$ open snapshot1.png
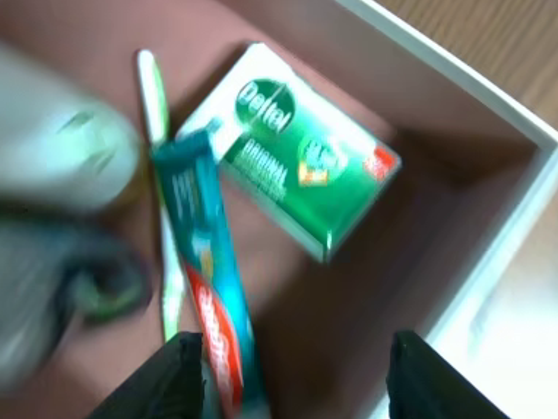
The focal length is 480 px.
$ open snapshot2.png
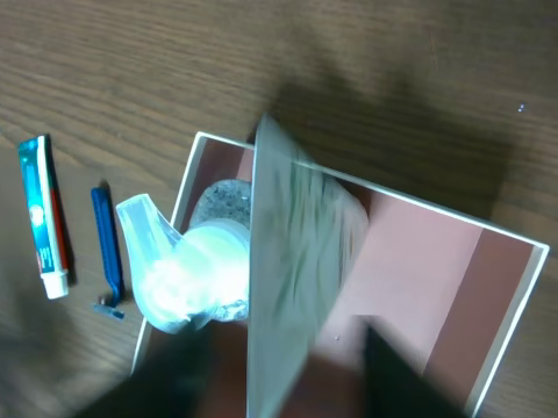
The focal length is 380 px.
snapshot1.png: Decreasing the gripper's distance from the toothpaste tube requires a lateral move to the left.
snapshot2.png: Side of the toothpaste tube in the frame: left.
